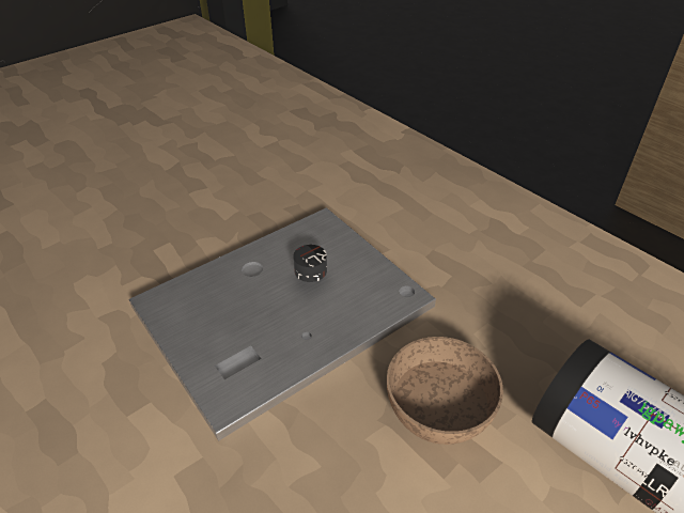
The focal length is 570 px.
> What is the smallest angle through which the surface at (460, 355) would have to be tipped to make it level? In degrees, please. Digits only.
76
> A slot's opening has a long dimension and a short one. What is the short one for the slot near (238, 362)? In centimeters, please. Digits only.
1.5
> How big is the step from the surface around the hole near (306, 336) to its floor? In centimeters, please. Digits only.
0.3
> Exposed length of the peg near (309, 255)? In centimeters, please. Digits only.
1.7
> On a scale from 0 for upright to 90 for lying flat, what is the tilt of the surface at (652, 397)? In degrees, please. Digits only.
88
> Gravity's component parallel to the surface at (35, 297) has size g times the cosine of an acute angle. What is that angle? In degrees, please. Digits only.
90
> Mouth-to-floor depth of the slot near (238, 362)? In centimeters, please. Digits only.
0.6
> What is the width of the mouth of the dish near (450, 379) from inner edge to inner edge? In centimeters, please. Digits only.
7.4
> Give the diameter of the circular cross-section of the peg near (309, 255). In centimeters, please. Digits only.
2.8
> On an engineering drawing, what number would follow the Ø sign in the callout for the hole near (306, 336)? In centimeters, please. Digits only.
0.8
